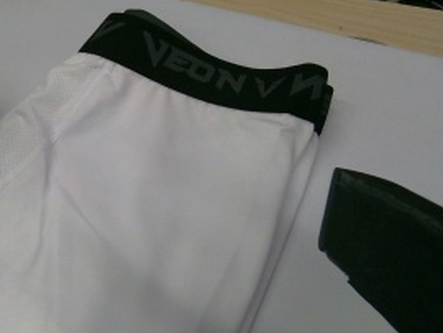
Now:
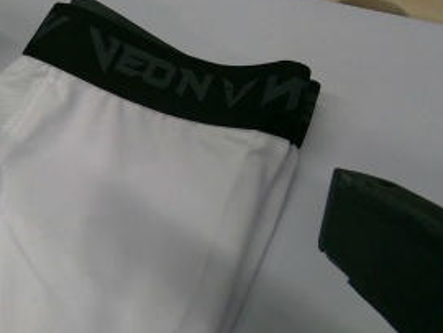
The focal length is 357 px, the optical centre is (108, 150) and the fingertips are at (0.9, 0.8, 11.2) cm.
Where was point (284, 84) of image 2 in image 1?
[309, 79]
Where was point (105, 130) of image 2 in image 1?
[155, 112]
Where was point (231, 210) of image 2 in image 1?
[267, 177]
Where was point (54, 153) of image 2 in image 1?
[109, 130]
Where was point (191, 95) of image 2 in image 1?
[228, 89]
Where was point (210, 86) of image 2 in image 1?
[245, 82]
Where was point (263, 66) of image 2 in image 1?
[288, 69]
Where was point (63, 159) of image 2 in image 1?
[114, 137]
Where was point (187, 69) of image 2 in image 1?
[224, 70]
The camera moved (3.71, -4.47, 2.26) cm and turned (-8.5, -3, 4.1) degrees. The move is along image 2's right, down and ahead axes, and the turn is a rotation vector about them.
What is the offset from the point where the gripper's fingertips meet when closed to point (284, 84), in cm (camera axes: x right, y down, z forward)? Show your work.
In image 1: (309, 79)
Lens distortion: small
Corrected for the turn = (309, 79) rotated by (8.5, 3, -4.1) degrees = (336, 2)
Parallax in y = 2 - 84 = -82 px
Pixels from centre = 2 - 150 = -148 px
Depth = (focal length × move down - pixels from centre × move ahead) / parallax = (357 × (-4.47) - (-148) × 2.26) / (-82) = (-1595.79 - (-334.48)) / (-82) = -1261.31 / (-82) = 15.4 cm
Right of the camera = (x - centre x) × depth / focal length = (284 - 108) × 15.4 / 357 = 7.6 cm
Down from the camera = (y - centre y) × depth / focal length = (84 - 150) × 15.4 / 357 = -2.8 cm
From the fingertips = (right, down, depth) - fingertips = (7.6, -2.8, 15.4) - (0.9, 0.8, 11.2) = (6.7, -3.6, 4.2) cm
Would closing now pinch that exact spot? no
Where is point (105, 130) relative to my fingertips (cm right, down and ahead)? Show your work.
In image 1: (155, 112)
Lens distortion: small
Corrected for the turn = (155, 112) rotated by (8.5, 3, -4.1) degrees = (171, 53)
Parallax in y = 53 - 130 = -77 px
Pixels from centre = 53 - 150 = -97 px
Depth = (focal length × move down - pixels from centre × move ahead) / parallax = (357 × (-4.47) - (-97) × 2.26) / (-77) = (-1595.79 - (-219.22)) / (-77) = -1376.57 / (-77) = 17.9 cm
Right of the camera = (x - centre x) × depth / focal length = (105 - 108) × 17.9 / 357 = -0.2 cm
Down from the camera = (y - centre y) × depth / focal length = (130 - 150) × 17.9 / 357 = -1.0 cm
From the fingertips = (right, down, depth) - fingertips = (-0.2, -1.0, 17.9) - (0.9, 0.8, 11.2) = (-1.1, -1.8, 6.7) cm
Would closing now pinch that exact spot? no
